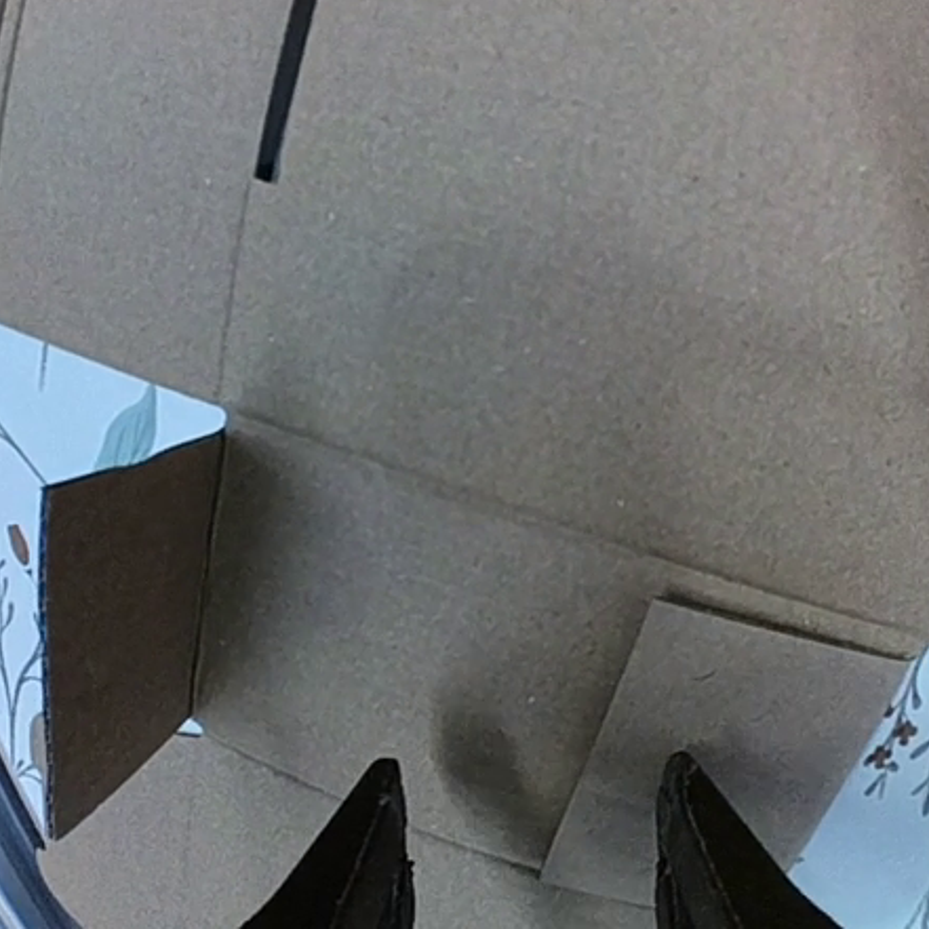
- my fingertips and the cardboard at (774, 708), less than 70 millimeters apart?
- yes
